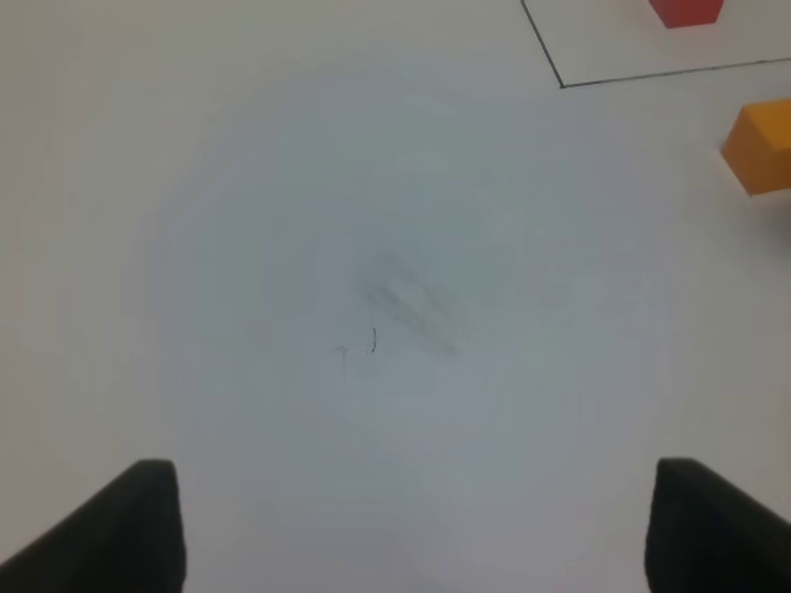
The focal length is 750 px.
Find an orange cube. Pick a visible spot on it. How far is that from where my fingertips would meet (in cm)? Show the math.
Where the fingertips would meet: at (422, 483), depth ≈ 12.4 cm
Orange cube: at (759, 146), depth ≈ 44.7 cm
Ahead = object depth - fingertip depth = 44.7 - 12.4 = 32.3 cm
Right of the fingertips ≈ 20.8 cm
Down from the fingertips ≈ -12.2 cm
Distance = √(ahead² + right² + down²) = √(32.3² + 20.8² + (-12.2)²) = 40.3 cm
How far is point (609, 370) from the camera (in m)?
0.400
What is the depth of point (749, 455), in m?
0.375
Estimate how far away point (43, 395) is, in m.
0.387
